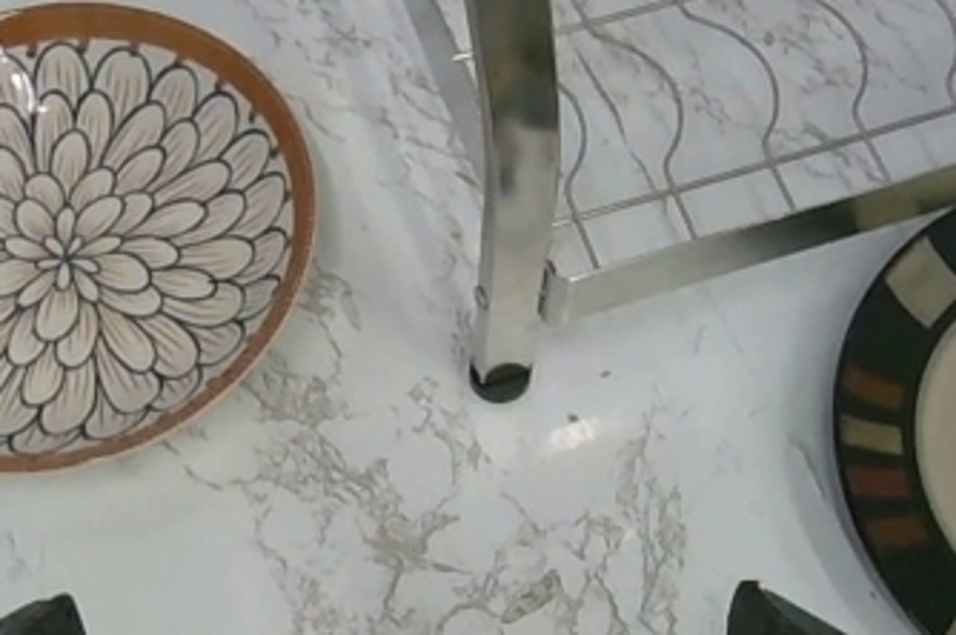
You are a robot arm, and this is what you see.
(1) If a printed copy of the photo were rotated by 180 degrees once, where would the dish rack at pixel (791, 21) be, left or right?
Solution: left
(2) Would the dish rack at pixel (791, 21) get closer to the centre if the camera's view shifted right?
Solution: yes
